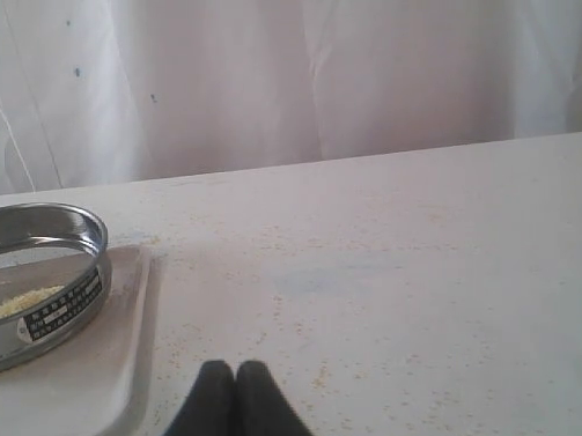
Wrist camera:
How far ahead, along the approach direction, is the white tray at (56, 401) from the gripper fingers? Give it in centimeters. 24.9
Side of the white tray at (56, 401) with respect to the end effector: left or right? left
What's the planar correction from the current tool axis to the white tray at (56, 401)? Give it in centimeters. left: 11.9, down: 16.9
